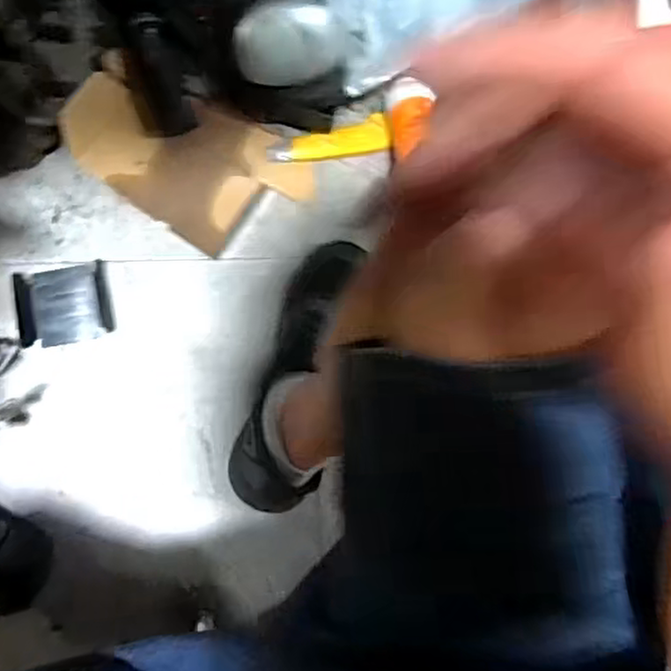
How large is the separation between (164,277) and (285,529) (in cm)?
29.5

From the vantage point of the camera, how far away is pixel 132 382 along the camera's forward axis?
29.11 inches

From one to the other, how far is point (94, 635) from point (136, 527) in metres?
0.107

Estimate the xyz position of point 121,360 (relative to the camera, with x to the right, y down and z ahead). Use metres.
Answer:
(-0.232, 0.025, 0.738)

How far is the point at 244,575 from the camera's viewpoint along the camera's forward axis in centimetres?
73.0

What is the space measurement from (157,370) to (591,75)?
648 millimetres

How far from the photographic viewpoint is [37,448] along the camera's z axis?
712 millimetres

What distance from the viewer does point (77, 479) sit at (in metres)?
0.719

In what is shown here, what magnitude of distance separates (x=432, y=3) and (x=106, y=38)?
35.5cm

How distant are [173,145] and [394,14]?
0.900 ft

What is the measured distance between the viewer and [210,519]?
73.5 centimetres

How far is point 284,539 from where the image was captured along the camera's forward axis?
738mm

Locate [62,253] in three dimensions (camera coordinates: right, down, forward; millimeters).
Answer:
(-292, -89, 718)

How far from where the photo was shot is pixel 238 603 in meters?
0.724

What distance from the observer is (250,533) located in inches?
29.02

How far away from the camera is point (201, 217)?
743 millimetres

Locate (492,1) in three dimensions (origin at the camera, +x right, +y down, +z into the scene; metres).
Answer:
(0.160, -0.347, 0.705)

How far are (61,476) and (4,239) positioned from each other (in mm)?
256
